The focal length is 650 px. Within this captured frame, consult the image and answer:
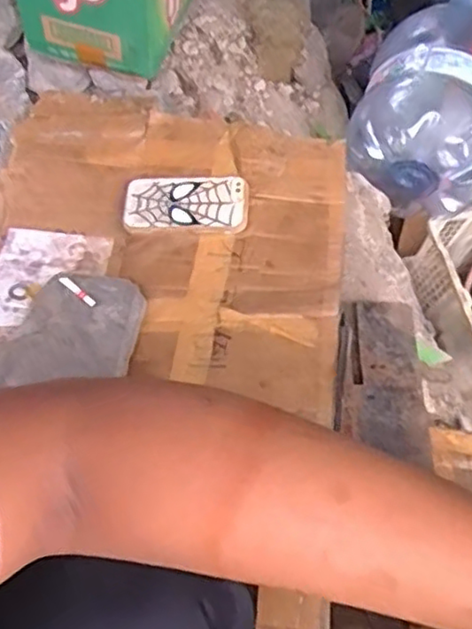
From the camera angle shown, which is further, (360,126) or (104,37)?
(360,126)

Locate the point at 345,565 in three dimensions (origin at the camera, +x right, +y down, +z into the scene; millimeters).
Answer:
(43, 98, 262)

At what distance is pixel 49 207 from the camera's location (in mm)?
860

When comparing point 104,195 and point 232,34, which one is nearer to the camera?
point 104,195

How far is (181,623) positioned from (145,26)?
82.1cm

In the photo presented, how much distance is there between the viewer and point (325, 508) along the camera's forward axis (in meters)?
0.262

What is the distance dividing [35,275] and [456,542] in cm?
67.6

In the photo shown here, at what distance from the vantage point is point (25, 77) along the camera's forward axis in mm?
996

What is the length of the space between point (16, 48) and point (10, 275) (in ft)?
1.522

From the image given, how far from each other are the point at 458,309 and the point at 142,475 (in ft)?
2.983

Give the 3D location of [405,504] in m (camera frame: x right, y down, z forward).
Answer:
(0.066, 0.074, 0.261)

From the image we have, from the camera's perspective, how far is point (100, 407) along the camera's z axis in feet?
0.941

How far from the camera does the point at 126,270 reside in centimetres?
83.1

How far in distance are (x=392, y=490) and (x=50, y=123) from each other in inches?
30.89

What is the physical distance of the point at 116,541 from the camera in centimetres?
28.6

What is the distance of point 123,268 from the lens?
832 mm

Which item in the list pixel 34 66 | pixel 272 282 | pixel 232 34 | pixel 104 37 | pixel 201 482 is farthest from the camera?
pixel 232 34

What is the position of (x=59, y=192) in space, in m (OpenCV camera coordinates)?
(-0.239, -0.166, 0.866)

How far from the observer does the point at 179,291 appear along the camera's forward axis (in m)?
0.804

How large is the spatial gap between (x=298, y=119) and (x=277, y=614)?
2.719ft

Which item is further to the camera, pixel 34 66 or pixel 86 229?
pixel 34 66

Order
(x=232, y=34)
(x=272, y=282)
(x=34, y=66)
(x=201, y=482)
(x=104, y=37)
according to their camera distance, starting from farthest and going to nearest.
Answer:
(x=232, y=34) > (x=34, y=66) > (x=104, y=37) > (x=272, y=282) > (x=201, y=482)

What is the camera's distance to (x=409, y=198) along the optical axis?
44.14 inches
